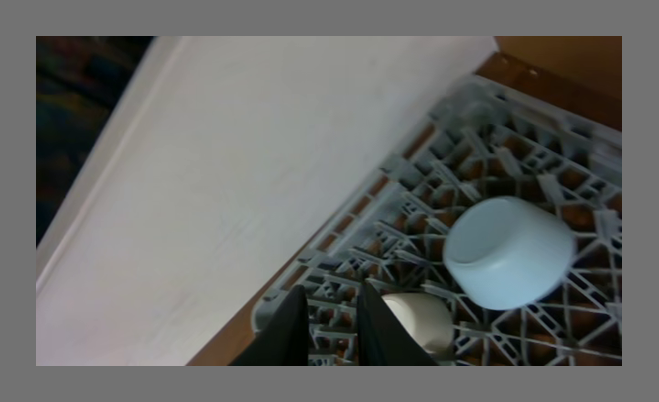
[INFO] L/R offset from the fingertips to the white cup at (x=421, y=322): Right: 9.7 cm.
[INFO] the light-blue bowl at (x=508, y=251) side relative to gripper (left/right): Right.
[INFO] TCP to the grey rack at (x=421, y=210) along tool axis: 32.3 cm.
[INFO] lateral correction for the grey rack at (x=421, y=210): Right: 13.8 cm.
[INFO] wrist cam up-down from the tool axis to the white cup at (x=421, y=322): Down: 17.2 cm.
